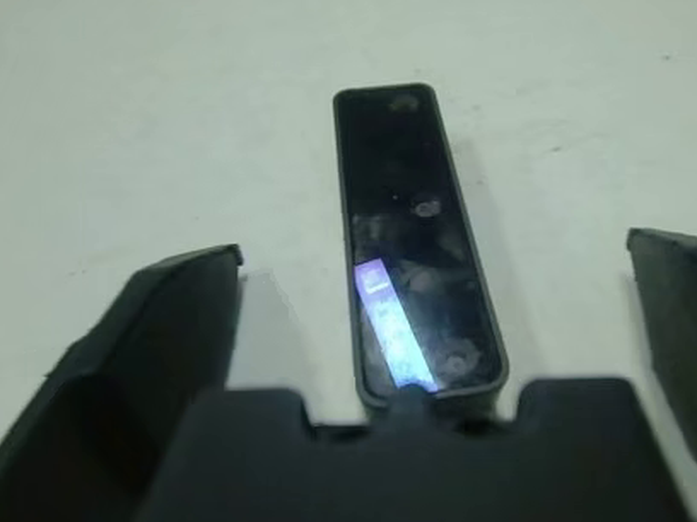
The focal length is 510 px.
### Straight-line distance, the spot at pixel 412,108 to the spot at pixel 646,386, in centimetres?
8.7

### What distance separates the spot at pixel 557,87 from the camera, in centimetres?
15.9

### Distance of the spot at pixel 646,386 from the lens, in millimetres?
98

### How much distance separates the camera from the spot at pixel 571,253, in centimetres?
12.1

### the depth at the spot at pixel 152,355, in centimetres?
9.0

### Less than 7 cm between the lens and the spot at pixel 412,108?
No

